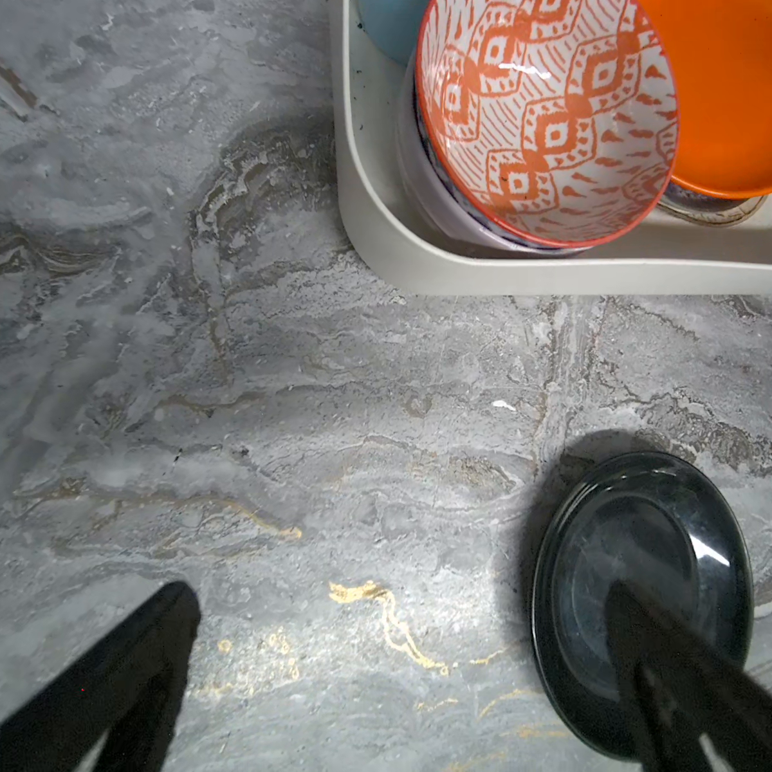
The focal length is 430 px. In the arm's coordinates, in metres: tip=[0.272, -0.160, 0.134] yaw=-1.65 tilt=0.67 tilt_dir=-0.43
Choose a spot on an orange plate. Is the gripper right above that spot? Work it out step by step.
Orange plate: at (754, 55)
Spot straight below the gripper: (333, 512)
Offset right in the image ≈ 0.251 m
Offset up in the image ≈ 0.251 m
Image right, in the arm's axes = (cos(yaw), sin(yaw)) = (cos(-1.65), sin(-1.65)) = (-0.079, -0.997)
Image up, in the arm's axes = (-sin(yaw), cos(yaw)) = (0.997, -0.079)
Move = offset right * image right + offset up * image up = 0.251 * (-0.079, -0.997) + 0.251 * (0.997, -0.079) = (0.230, -0.270) m
New position = tip + move = (0.272, -0.160) + (0.230, -0.270) = (0.502, -0.430) m
Distance to move = sqrt(0.230^2 + (-0.270)^2) = 0.355 m
Lined up (within 0.02 m)? 0.355 >= 0.02, so no
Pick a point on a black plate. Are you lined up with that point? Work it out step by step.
Black plate: at (643, 526)
Spot straight below the gripper: (333, 512)
Offset right in the image ≈ 0.182 m
Offset up in the image ≈ -0.017 m
Image right, in the arm's axes = (cos(yaw), sin(yaw)) = (cos(-1.65), sin(-1.65)) = (-0.079, -0.997)
Image up, in the arm's axes = (-sin(yaw), cos(yaw)) = (0.997, -0.079)
Move = offset right * image right + offset up * image up = 0.182 * (-0.079, -0.997) + (-0.017) * (0.997, -0.079) = (-0.031, -0.180) m
New position = tip + move = (0.272, -0.160) + (-0.031, -0.180) = (0.241, -0.340) m
Distance to move = sqrt((-0.031)^2 + (-0.180)^2) = 0.183 m
Lined up (within 0.02 m)? 0.183 >= 0.02, so no
